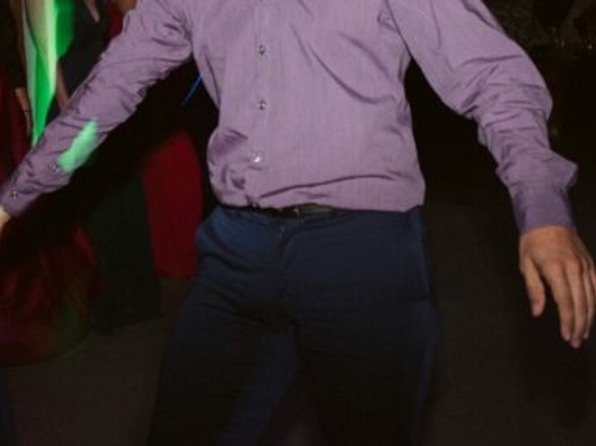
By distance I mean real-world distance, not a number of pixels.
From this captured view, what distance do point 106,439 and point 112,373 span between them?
533mm

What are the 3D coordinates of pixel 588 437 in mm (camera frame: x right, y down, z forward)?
(728, 540, 3334)

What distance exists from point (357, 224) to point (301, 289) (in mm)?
129

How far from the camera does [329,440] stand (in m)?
1.94

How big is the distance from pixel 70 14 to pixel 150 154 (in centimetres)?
69

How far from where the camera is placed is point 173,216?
4.84 m

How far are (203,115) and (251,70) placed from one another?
2.72m

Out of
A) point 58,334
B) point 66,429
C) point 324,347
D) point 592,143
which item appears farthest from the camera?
point 592,143

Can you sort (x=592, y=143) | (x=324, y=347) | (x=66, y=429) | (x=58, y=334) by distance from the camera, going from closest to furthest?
(x=324, y=347), (x=66, y=429), (x=58, y=334), (x=592, y=143)

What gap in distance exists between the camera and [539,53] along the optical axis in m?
8.88

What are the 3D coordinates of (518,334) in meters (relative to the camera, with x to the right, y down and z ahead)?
(0.70, 0.36, 4.18)

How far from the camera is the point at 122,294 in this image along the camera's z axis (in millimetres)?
4298

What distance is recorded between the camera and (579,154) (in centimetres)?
768

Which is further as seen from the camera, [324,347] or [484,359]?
[484,359]

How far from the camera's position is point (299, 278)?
1894mm

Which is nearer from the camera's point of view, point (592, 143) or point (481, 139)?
point (481, 139)

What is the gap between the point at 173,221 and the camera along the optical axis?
4838 millimetres

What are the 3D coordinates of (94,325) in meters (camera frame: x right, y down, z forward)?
(-0.71, 0.36, 4.32)

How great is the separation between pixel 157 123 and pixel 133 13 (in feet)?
8.39

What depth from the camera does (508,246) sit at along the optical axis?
543cm

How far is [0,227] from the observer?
2164 mm

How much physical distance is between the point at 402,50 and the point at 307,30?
16cm
